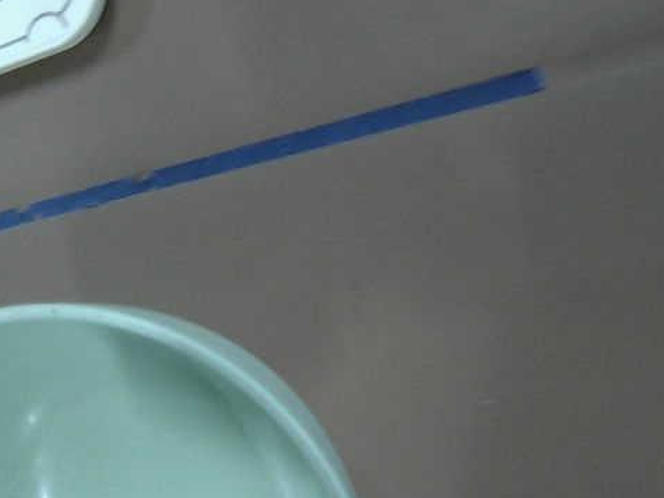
The range from the camera to point x=572, y=202 is 252 millimetres.
Between point x=576, y=260 and point x=85, y=315, the one more in the foreground is point x=85, y=315.
As the crow flies, point x=576, y=260 to point x=543, y=301 is 20 millimetres.
Point x=396, y=125 has a depth from the camera of 273 millimetres.
A string stretched from point x=475, y=121 to point x=455, y=127 would measure 9 millimetres.
The z-distance from the camera to point x=455, y=127 is 265 millimetres.
Measured point to point, point x=85, y=315 and point x=572, y=202 are 181 millimetres apart.
